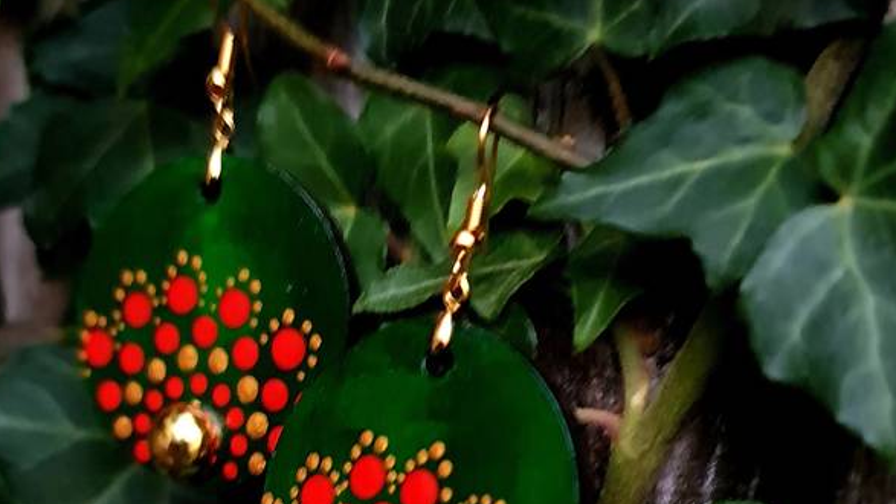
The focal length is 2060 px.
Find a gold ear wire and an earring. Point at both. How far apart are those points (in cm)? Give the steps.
Gold ear wire: at (469, 235), depth ≈ 20.1 cm
Earring: at (420, 503), depth ≈ 19.4 cm
Offset across the image ≈ 2.7 cm
Depth offset = 20.1 − 19.4 = 0.7 cm
Distance = √(offset across the image² + depth offset²) = √(2.7² + 0.7²) = 2.8 cm
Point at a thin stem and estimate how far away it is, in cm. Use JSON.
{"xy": [368, 69], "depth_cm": 22.1}
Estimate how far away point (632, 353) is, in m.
0.205
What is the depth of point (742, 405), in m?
0.200
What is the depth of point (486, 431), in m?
0.194
